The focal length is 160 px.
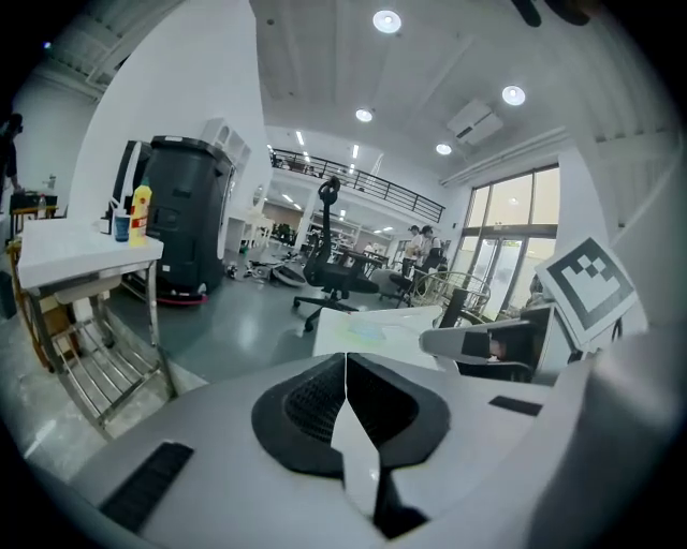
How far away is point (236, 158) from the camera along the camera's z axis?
2.03 m

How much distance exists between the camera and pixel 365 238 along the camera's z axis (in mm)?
6330

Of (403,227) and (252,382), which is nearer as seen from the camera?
(252,382)

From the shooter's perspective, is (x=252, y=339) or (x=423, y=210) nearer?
(x=252, y=339)

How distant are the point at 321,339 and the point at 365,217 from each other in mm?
6374

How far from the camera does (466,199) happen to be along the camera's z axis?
4.91 metres

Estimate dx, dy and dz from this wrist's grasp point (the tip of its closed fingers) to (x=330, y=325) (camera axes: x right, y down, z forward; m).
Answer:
(-0.039, 0.064, 0.249)

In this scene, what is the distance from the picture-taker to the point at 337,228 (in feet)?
20.31

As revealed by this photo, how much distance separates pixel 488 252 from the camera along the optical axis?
3802 mm

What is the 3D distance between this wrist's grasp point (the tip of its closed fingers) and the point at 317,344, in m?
0.20

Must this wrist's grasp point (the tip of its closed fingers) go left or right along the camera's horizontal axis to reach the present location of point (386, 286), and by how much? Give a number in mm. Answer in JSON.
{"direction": "right", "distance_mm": 752}

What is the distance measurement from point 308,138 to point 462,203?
6418 mm

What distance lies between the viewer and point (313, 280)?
116.9cm

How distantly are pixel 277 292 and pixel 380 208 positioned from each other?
5.25m

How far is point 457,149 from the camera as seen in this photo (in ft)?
13.48

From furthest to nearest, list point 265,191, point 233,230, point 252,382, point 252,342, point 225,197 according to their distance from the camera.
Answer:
point 265,191, point 233,230, point 225,197, point 252,342, point 252,382

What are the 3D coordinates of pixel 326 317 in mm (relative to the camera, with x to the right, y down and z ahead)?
(-42, 109, 389)

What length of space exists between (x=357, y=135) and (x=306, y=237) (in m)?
4.27

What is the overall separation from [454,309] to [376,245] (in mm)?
6212

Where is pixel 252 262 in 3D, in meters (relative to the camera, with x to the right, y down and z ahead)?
(-1.207, -0.156, 1.991)

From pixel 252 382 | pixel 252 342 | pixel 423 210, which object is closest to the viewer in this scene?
pixel 252 382

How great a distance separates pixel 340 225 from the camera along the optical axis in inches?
243.84

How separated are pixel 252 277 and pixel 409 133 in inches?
256.46

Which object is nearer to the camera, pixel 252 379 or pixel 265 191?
pixel 252 379

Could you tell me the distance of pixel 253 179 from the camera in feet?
9.55

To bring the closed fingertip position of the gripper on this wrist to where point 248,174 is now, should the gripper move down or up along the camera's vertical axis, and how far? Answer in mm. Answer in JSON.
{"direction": "up", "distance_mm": 1990}

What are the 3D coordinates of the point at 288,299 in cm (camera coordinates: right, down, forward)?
(-53.8, 25.1, 151.6)
